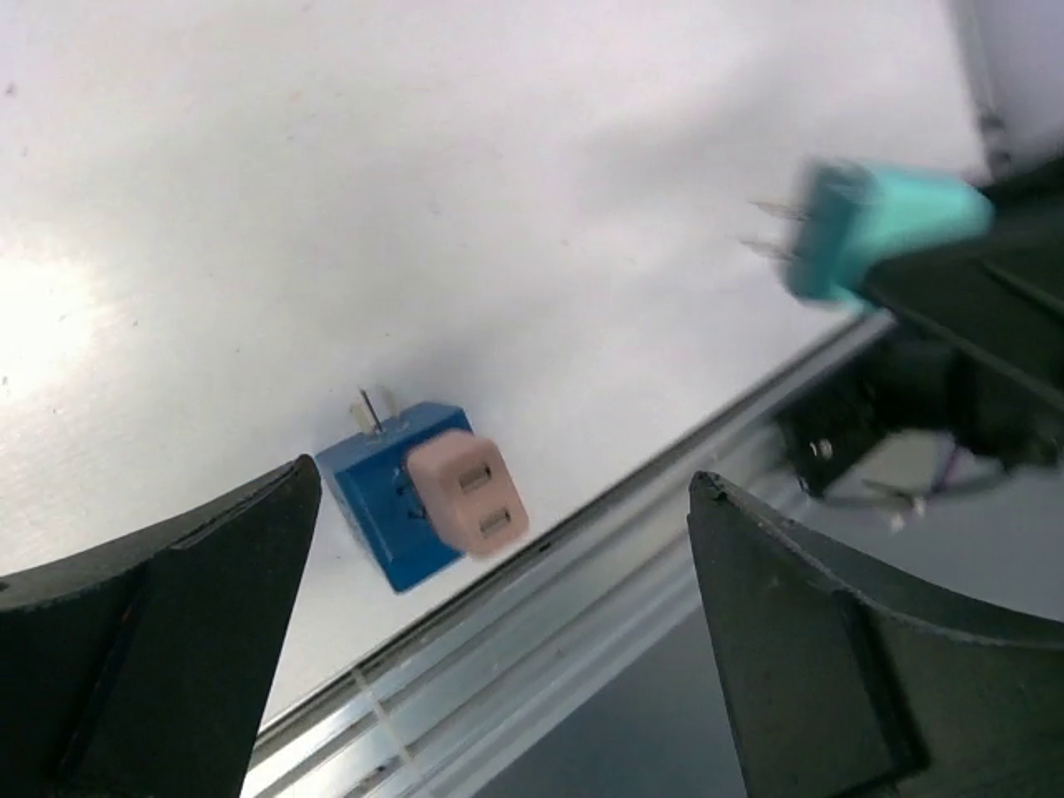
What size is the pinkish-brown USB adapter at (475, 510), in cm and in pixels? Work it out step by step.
Physical size ≈ 4.8 cm
Edge pixels: (441, 434), (494, 552)
Size in pixels = √((494 - 441)² + (552 - 434)²) = 129 px
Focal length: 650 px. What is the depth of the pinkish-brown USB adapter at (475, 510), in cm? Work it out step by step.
Distance from the camera = focal length · physical size / size in pixels = 650 · 4.8 / 129 = 24.2 cm
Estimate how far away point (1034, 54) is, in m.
0.54
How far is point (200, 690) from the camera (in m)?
0.10
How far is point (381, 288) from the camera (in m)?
0.31
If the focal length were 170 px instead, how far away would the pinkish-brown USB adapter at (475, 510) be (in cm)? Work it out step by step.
Distance from the camera = focal length · physical size / size in pixels = 170 · 4.8 / 129 = 6.3 cm
